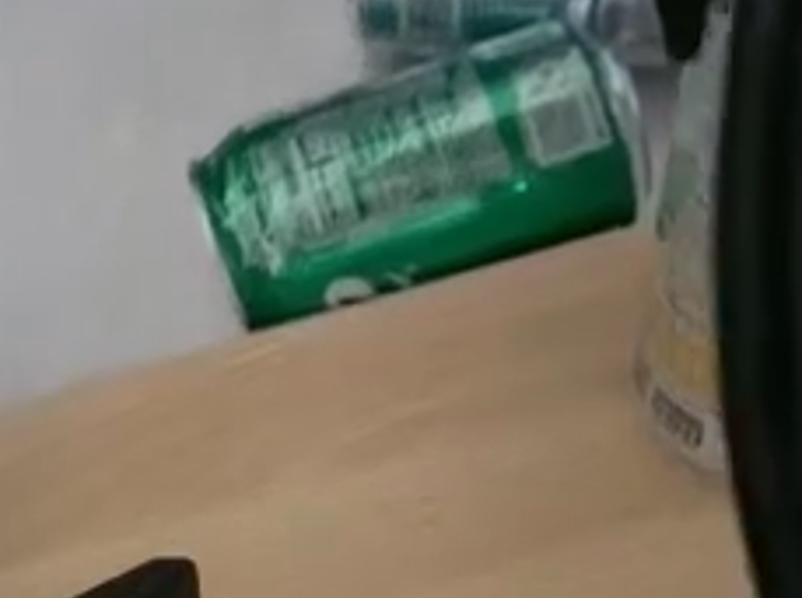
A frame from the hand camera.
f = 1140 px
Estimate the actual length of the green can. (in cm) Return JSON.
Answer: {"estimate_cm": 12.0}
